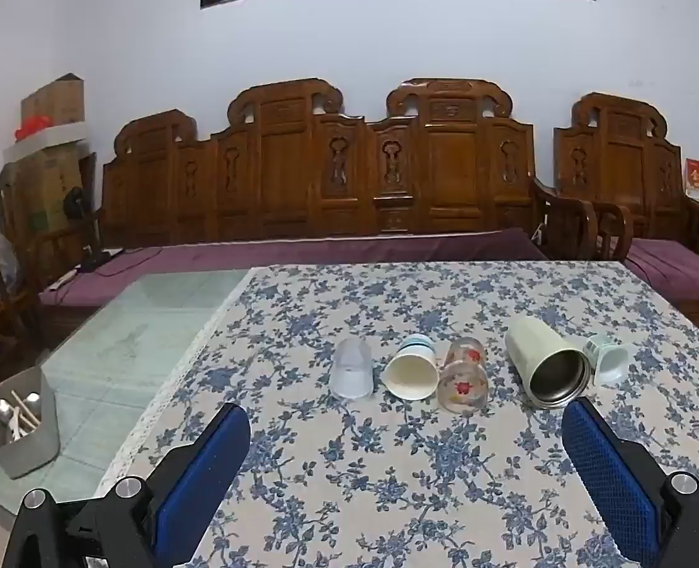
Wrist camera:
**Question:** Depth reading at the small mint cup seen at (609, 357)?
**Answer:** about 46 cm

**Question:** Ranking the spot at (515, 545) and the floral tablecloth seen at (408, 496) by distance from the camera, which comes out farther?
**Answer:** the floral tablecloth seen at (408, 496)

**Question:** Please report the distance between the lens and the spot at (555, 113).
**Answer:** about 139 cm

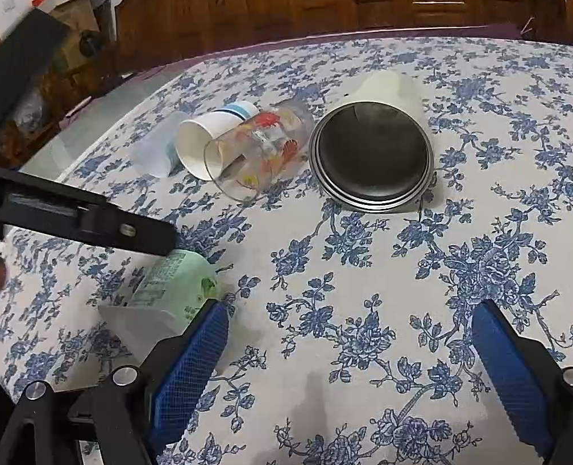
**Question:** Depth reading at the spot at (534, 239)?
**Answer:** about 20 cm

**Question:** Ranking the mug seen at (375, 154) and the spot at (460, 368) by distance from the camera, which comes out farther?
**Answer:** the mug seen at (375, 154)

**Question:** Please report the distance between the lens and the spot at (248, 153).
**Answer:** about 31 cm

